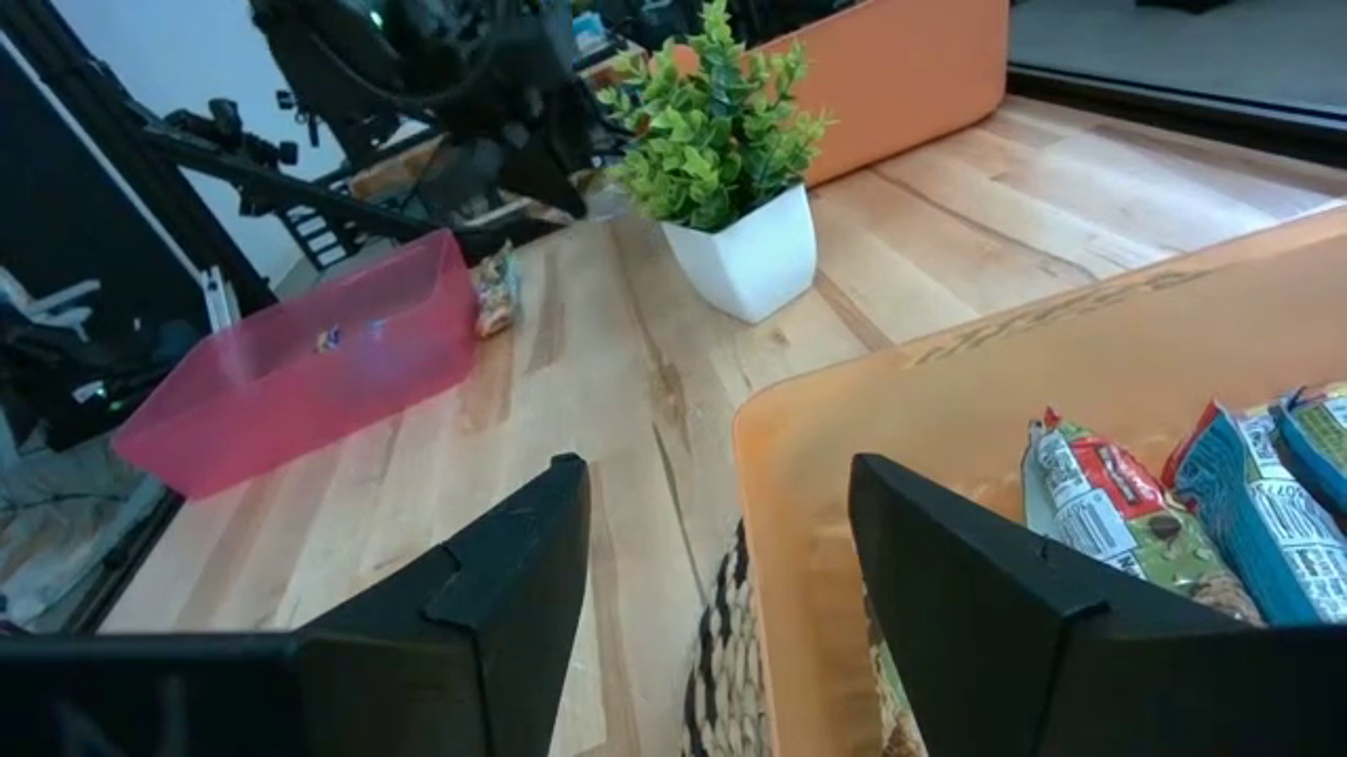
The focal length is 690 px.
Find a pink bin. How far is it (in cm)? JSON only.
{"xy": [358, 348], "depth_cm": 47.1}
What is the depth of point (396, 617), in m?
0.060
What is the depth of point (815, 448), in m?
0.240
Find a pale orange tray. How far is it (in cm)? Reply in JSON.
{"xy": [1217, 324], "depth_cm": 21.4}
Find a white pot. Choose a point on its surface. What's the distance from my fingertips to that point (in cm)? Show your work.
Where the fingertips would meet: at (736, 488), depth ≈ 10.9 cm
White pot: at (750, 261), depth ≈ 38.5 cm
Forward = object depth - fingertip depth = 38.5 - 10.9 = 27.6 cm
Right of the fingertips ≈ 3.5 cm
Down from the fingertips ≈ -8.0 cm
Total distance = √(forward² + right² + down²) = √(27.6² + 3.5² + (-8.0)²) = 28.9 cm
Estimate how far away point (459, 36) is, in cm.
43.7
